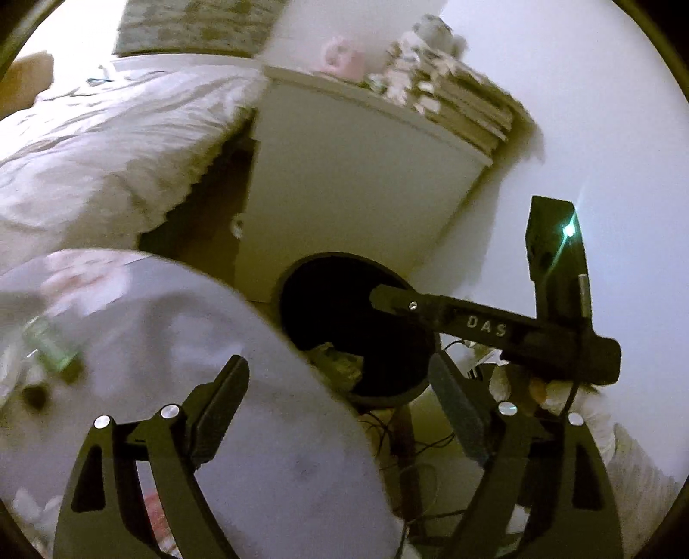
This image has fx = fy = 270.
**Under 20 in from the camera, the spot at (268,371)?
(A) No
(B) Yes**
B

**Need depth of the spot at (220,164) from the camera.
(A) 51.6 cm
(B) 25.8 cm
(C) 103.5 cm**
C

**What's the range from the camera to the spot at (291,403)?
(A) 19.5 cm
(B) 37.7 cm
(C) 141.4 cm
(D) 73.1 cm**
A

